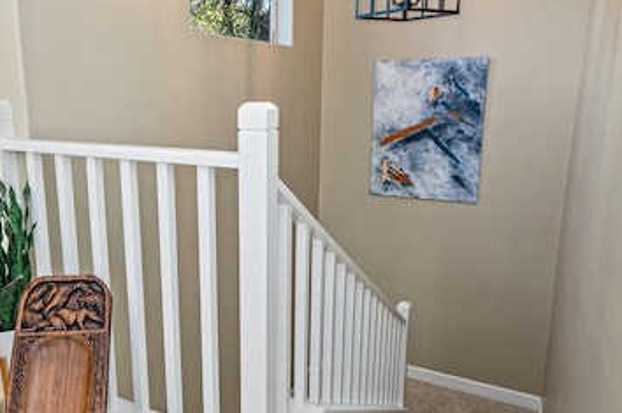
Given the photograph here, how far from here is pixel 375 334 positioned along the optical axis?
2762 mm

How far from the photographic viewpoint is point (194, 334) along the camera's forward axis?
2735 mm

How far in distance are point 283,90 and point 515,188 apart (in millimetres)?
1858

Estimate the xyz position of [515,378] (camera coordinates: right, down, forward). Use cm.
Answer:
(156, 136, 431)

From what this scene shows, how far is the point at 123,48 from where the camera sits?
2.04 meters

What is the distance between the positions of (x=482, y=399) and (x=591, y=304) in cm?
214

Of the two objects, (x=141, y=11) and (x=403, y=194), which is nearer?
(x=141, y=11)

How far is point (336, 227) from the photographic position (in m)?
4.53

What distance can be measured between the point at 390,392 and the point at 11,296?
249cm

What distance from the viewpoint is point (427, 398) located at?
14.4 feet

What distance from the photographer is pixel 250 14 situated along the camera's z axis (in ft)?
10.5

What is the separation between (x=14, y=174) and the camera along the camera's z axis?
1.66m

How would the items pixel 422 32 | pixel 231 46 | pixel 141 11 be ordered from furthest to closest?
1. pixel 422 32
2. pixel 231 46
3. pixel 141 11

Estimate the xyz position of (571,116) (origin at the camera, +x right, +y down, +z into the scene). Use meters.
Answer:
(1.73, -0.62, 3.72)

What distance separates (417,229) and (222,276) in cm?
190

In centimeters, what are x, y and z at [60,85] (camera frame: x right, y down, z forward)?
(-98, -48, 176)

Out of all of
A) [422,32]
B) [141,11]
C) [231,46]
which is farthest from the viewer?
[422,32]

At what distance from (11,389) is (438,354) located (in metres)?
3.81

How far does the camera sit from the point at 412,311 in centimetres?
447

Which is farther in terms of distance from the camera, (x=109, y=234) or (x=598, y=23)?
(x=598, y=23)

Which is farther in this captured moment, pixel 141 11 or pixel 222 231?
pixel 222 231

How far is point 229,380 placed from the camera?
318cm

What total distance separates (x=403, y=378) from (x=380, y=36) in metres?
2.57
